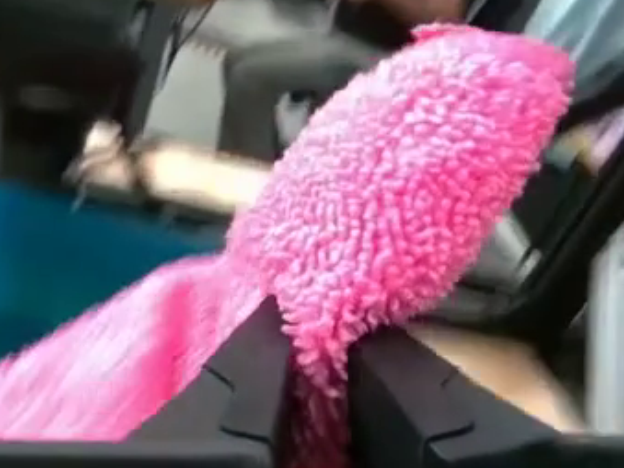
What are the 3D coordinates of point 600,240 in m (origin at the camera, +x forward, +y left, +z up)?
(0.406, -0.189, -0.004)

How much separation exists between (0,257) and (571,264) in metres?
0.350

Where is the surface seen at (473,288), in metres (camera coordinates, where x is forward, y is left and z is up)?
(0.469, -0.123, -0.041)

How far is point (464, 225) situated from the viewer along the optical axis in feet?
0.300

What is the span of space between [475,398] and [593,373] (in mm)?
368

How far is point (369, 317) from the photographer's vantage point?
3.39 inches

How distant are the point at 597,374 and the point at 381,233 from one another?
1.171 ft

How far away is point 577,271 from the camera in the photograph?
16.27 inches

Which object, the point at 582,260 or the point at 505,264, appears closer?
the point at 582,260

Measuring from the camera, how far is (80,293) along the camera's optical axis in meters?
0.277

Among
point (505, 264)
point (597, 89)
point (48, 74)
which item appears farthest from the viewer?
point (505, 264)

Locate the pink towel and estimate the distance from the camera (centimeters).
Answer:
[319, 347], 8.4 centimeters

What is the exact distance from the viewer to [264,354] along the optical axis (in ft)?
0.256

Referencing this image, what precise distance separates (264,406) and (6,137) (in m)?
0.296

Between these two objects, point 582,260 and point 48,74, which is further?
point 582,260

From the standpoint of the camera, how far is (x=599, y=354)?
0.395m

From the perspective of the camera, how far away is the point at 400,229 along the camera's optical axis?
89 millimetres

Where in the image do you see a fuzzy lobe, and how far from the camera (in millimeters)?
(426, 181), 92 millimeters

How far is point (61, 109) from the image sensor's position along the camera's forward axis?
0.296 meters
